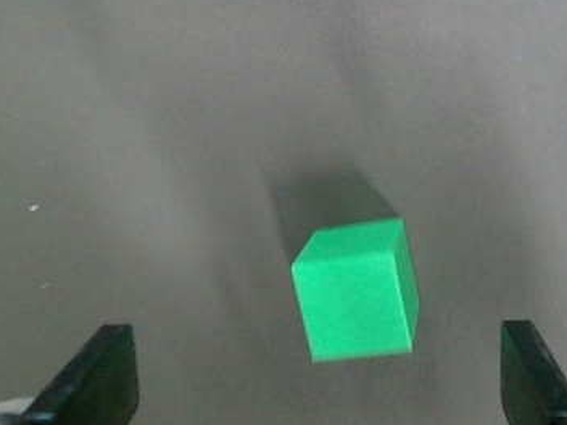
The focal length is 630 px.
In gripper coordinates, how is the green cube located at (x=351, y=272) offset from the fingertips? [m] Reply in plain English. Answer: 0.008 m right, 0.012 m up and 0.038 m forward, gripper frame.
